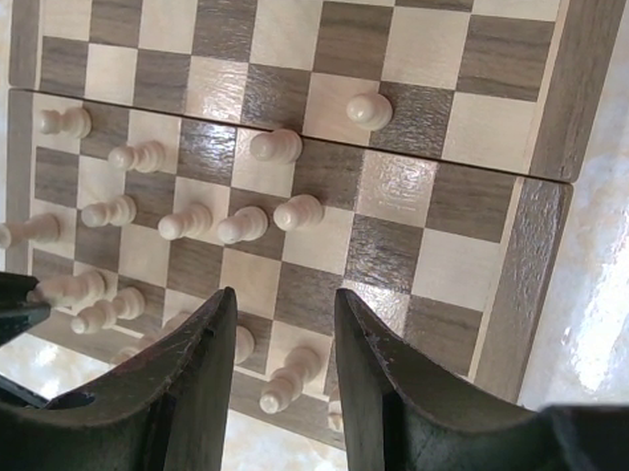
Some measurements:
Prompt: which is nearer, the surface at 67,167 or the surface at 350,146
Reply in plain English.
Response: Of the surface at 350,146 and the surface at 67,167, the one nearer the lens is the surface at 350,146.

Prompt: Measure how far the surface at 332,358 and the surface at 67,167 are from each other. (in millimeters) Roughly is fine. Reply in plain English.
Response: Measured point to point, the surface at 332,358 and the surface at 67,167 are 174 mm apart.

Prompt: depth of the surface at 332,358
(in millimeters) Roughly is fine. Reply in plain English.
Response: Seen from the camera, the surface at 332,358 lies at a depth of 245 mm.

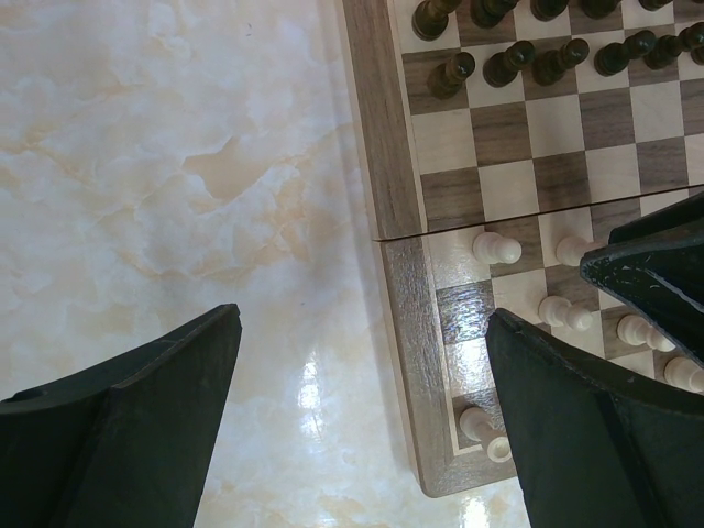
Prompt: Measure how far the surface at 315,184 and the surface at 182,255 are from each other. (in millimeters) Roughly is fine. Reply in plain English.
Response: Measured point to point, the surface at 315,184 and the surface at 182,255 are 79 mm apart.

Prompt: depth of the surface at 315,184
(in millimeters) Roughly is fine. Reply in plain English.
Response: Seen from the camera, the surface at 315,184 lies at a depth of 231 mm.

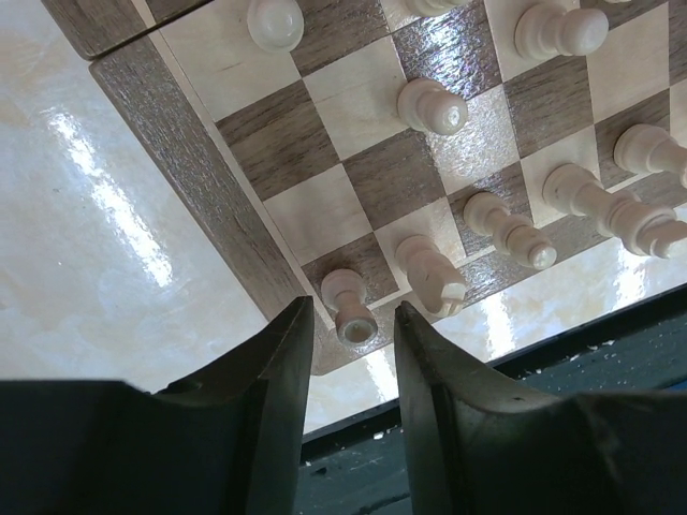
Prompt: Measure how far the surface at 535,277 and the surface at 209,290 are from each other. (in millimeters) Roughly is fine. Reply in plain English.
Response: Measured point to point, the surface at 535,277 and the surface at 209,290 are 161 mm apart.

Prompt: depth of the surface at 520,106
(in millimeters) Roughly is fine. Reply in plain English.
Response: Seen from the camera, the surface at 520,106 lies at a depth of 147 mm.

